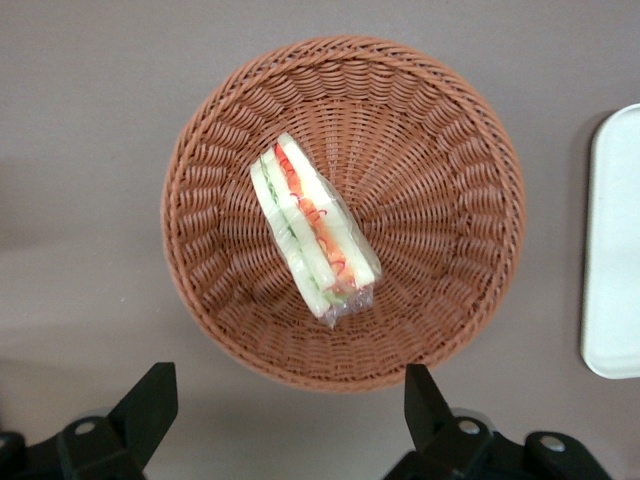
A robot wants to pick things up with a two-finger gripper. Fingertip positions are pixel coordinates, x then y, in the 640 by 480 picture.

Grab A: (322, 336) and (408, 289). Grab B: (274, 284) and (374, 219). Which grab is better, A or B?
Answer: B

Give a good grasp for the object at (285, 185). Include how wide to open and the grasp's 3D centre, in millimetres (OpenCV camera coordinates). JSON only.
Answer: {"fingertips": [[281, 277], [368, 224]], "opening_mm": 71, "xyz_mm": [1, 4, 269]}

